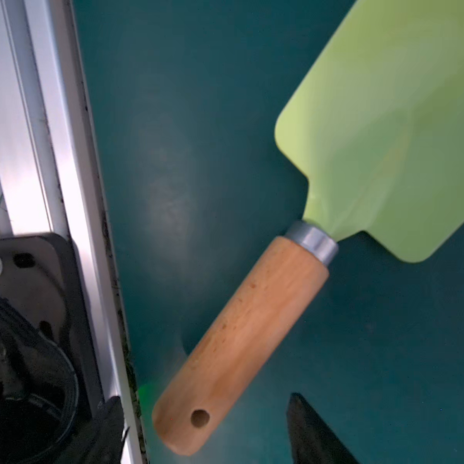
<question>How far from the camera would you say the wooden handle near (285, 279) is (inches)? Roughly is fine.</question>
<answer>3 inches</answer>
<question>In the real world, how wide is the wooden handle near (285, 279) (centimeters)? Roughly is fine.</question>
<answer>2 centimeters</answer>
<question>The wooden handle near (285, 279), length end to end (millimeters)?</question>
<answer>79 millimeters</answer>
